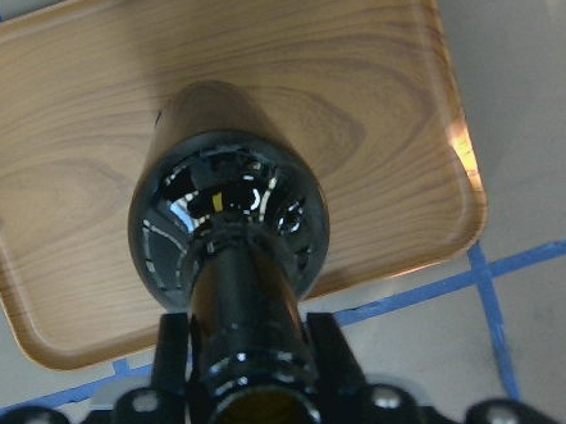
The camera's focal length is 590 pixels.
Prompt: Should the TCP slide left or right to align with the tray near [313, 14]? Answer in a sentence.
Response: With the gripper as reference, the tray near [313, 14] sits to the right.

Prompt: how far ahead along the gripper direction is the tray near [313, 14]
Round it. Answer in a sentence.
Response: Only counting the approach direction, the tray near [313, 14] is forward of the fingertip plane by 21 cm.

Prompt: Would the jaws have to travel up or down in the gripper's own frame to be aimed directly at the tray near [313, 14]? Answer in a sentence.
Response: In the tool frame, pointing straight at the tray near [313, 14] requires the gripper to move up.

